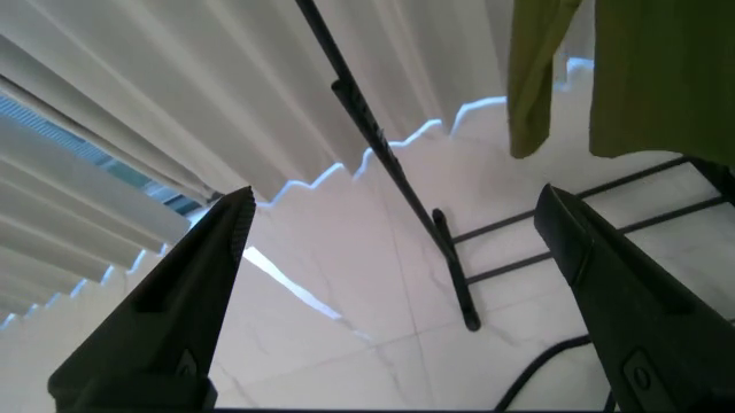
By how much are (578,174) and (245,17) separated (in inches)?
42.70

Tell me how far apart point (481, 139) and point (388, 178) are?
0.368 m

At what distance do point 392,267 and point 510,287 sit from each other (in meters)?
0.372

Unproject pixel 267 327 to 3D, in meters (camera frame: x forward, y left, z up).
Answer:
(1.324, 0.349, -0.426)

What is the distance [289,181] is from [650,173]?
127.8 centimetres

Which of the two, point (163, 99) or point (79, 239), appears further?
point (79, 239)

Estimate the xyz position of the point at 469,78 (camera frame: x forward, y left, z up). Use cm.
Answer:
(133.7, -37.4, 46.7)

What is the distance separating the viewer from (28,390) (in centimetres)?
168.9

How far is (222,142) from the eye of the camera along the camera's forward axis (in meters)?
1.386

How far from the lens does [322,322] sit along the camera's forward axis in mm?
1241

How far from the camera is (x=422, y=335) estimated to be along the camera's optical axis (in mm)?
1081

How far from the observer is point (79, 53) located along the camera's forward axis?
1.054 meters

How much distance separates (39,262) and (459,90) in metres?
1.977

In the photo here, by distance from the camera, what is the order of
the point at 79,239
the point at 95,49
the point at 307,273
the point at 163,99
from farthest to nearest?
the point at 79,239, the point at 307,273, the point at 163,99, the point at 95,49

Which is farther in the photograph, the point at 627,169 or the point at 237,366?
the point at 237,366

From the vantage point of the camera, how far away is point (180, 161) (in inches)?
58.36

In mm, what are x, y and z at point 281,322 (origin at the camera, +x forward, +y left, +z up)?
(1307, 292, -405)

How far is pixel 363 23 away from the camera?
3.669ft

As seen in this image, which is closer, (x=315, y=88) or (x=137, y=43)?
(x=137, y=43)

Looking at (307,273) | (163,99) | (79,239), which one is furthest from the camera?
(79,239)

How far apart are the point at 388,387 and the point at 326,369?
0.213 m

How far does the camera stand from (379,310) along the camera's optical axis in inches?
46.32

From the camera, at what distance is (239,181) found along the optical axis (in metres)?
1.544
